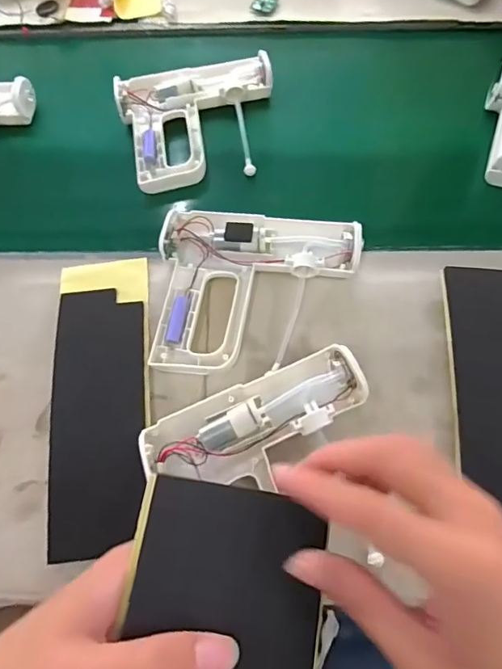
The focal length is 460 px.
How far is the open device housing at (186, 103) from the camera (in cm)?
62.2
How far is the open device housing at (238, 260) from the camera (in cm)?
48.8
